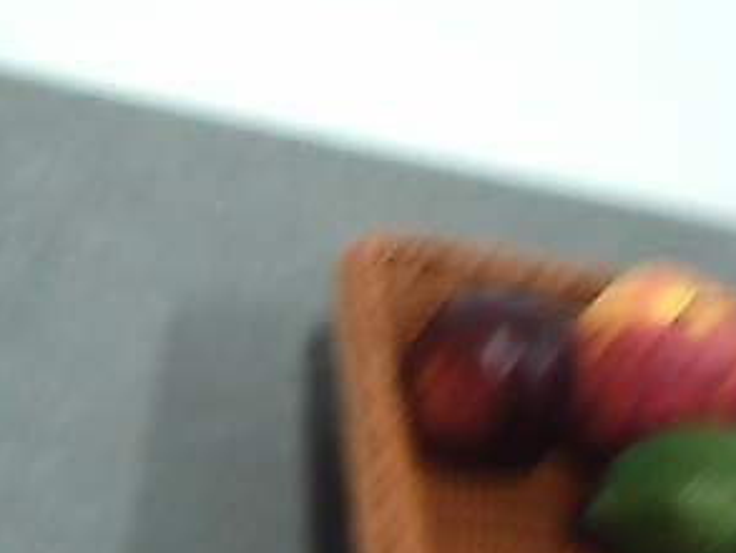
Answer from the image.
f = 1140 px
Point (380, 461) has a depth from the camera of 13 inches.
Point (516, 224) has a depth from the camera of 28 inches.
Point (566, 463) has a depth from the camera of 17 inches.
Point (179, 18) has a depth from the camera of 28 inches.
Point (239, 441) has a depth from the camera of 17 inches.
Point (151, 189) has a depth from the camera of 24 inches.
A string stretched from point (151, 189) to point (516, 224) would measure 9 inches.
